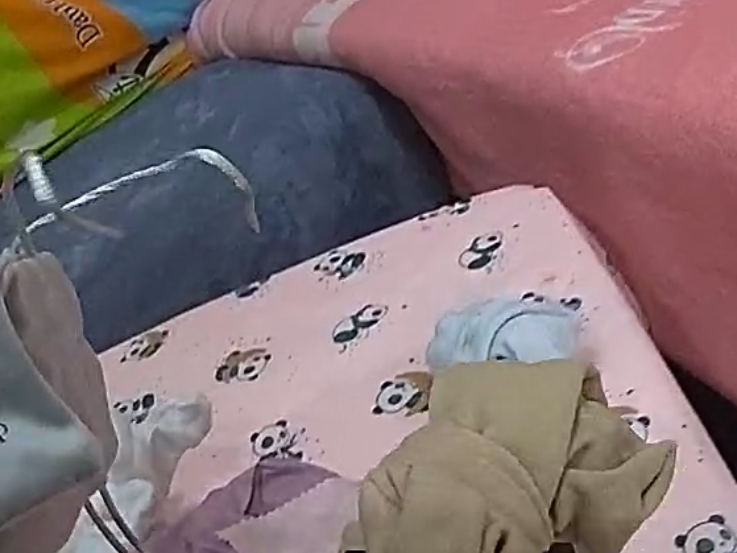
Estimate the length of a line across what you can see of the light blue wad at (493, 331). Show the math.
Physical span ~ 6.2 cm
Opposite edges: (434, 336), (582, 324)
Apparent span = sqrt((582 - 434)**2 + (336 - 324)**2) = 148 px
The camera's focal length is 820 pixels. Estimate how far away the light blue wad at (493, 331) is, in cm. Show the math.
Depth = focal length * physical span / apparent span = 820 * 6.2 / 148 = 34.4 cm
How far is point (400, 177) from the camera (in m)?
0.790
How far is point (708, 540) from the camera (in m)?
0.278
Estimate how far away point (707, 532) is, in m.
0.280
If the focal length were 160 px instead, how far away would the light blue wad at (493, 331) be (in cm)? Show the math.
Depth = focal length * physical span / apparent span = 160 * 6.2 / 148 = 6.7 cm
